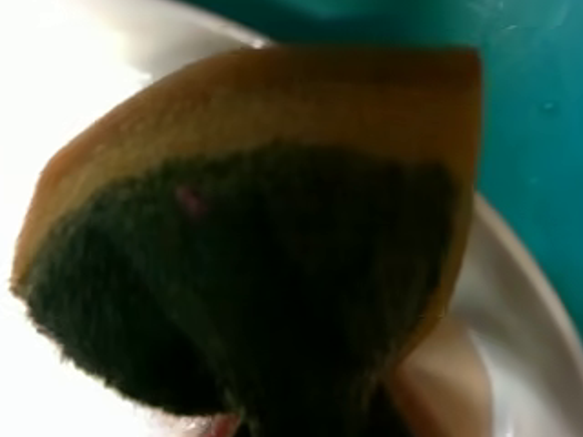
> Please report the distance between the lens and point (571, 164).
9.6 centimetres
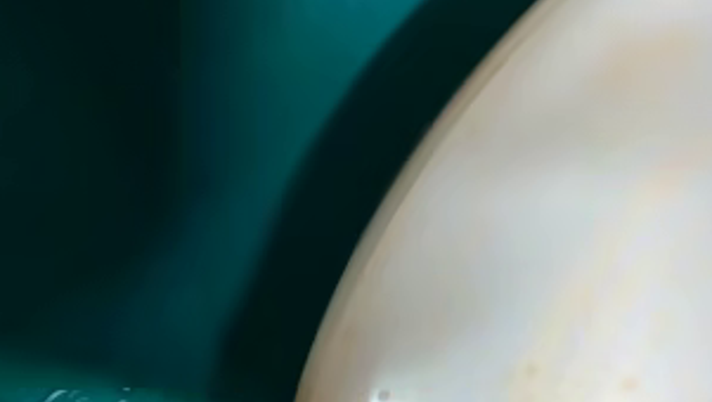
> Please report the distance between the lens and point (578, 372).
11.2 centimetres
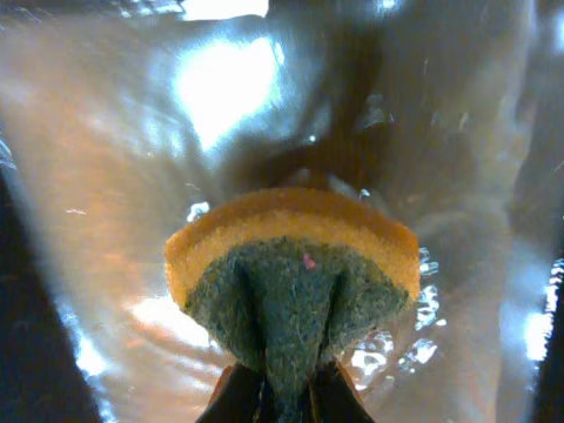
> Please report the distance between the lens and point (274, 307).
7.3 centimetres
